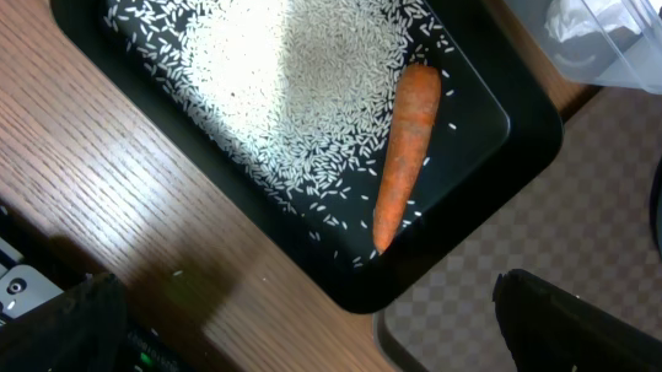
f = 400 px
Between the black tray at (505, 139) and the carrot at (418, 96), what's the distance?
9.0 centimeters

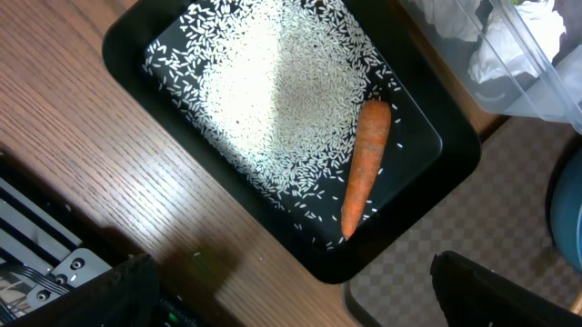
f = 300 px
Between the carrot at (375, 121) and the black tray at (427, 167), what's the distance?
8.7 centimeters

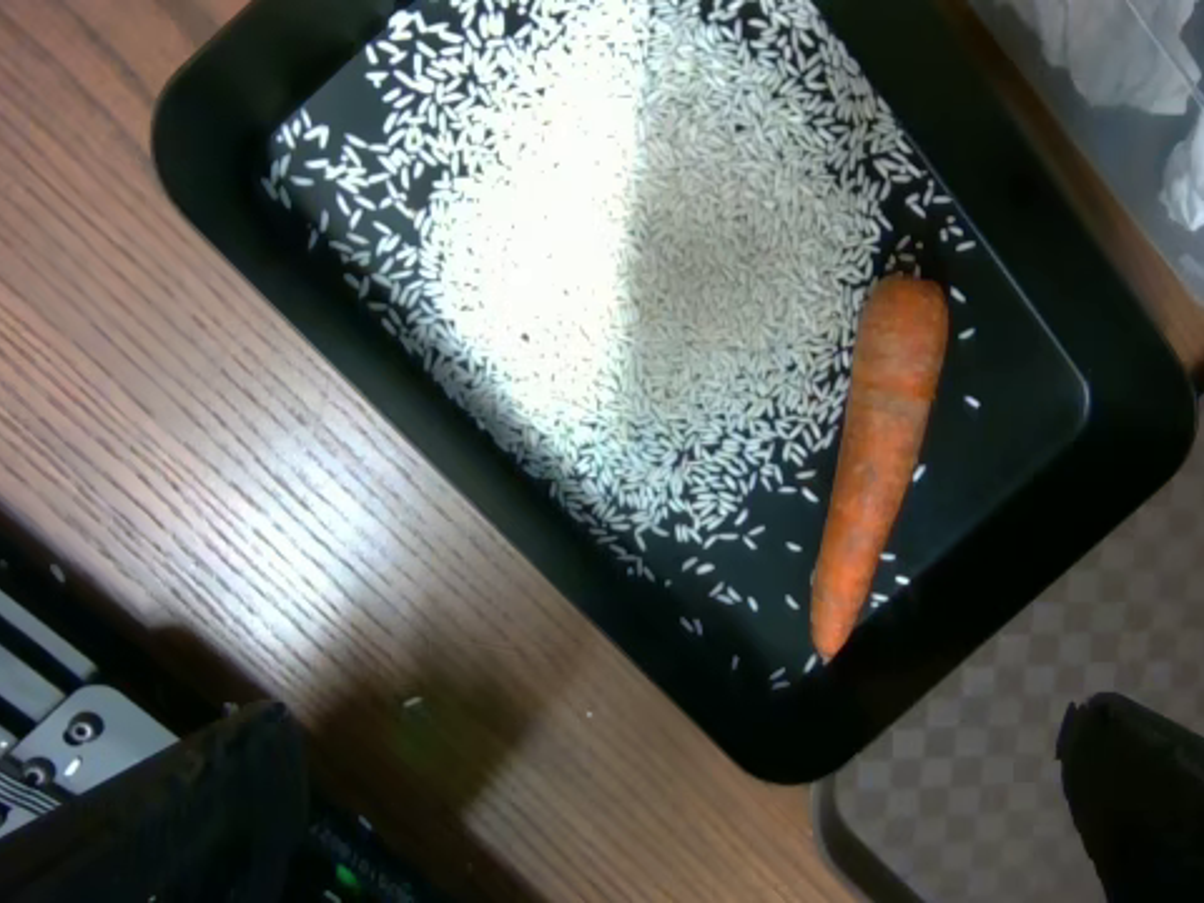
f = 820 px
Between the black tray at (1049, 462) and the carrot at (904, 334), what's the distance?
8.7 centimeters

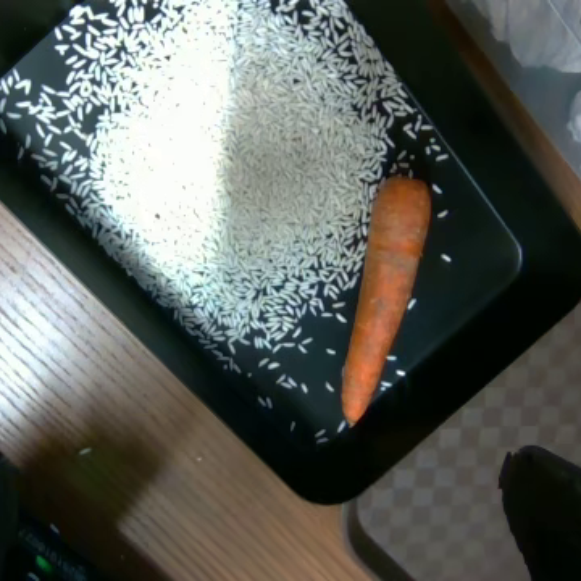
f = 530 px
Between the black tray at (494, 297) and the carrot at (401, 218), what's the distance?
8.6 centimeters

